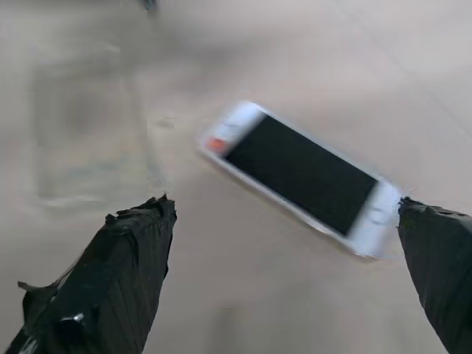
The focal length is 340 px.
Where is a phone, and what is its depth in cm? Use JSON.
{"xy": [303, 174], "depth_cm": 19.6}
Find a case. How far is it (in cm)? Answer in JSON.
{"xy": [90, 128], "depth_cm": 20.1}
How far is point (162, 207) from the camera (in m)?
0.097
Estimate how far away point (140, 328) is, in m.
0.074
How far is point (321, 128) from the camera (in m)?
0.217
